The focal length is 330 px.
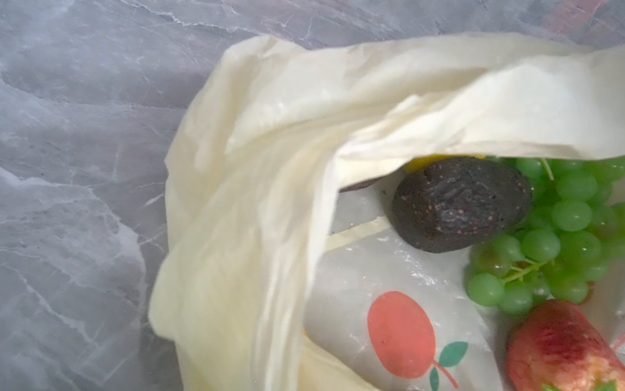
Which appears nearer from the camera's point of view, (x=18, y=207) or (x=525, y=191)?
(x=18, y=207)

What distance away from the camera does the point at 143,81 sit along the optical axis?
21.4cm

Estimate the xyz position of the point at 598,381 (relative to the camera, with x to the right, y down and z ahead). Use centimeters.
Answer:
(12.8, 7.9, 16.9)

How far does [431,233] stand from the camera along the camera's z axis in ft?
0.64

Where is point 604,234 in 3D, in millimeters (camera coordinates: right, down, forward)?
(169, 22, 225)

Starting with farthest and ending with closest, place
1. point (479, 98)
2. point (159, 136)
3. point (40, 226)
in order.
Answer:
point (159, 136) > point (40, 226) > point (479, 98)

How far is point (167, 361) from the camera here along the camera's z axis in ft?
0.49

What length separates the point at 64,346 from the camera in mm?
136

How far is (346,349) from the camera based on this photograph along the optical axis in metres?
0.18

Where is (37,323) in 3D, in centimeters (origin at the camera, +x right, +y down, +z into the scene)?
(-12.8, 5.6, 13.6)

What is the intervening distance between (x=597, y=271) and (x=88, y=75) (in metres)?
0.33

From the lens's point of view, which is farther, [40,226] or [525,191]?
[525,191]

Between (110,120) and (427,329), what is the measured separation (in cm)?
22.4

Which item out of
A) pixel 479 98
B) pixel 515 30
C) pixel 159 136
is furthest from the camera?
pixel 515 30

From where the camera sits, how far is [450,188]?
192 mm

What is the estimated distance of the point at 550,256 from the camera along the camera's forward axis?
0.22 meters

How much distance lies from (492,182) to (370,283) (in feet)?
0.28

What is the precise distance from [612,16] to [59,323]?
2.127 ft

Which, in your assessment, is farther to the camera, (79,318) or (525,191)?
(525,191)

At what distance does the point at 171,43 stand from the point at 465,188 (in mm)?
214

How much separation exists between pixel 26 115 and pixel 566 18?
551 millimetres

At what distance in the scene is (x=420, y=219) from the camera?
0.640 ft

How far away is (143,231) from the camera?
171 millimetres
